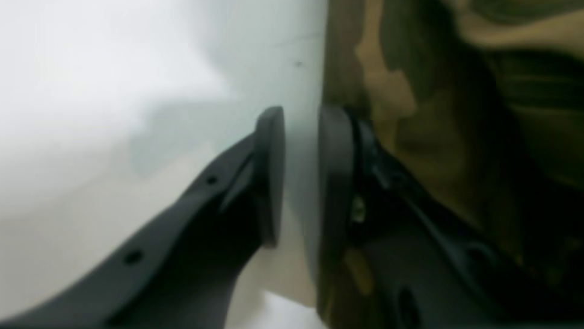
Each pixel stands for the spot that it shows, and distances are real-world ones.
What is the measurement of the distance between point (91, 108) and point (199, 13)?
4.8 cm

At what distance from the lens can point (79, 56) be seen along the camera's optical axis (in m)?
0.108

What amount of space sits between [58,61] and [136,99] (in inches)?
1.03

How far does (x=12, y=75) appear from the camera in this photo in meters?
0.104

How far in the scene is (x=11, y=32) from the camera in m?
0.104

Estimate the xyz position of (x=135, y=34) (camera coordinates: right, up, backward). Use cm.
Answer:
(-5.2, 4.4, -11.1)

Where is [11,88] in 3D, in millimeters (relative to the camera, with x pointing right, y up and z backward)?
(-87, 24, -104)

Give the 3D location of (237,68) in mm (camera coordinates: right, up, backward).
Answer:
(-19, 34, -116)

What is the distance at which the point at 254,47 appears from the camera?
0.386 ft

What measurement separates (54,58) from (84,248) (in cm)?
6.1

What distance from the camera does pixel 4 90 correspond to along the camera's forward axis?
104 millimetres

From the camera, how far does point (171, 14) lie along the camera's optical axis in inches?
4.44

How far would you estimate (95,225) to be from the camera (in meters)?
0.108

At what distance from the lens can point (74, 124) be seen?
107 mm

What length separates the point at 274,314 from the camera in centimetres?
11.8

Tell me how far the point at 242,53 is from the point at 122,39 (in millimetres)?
39
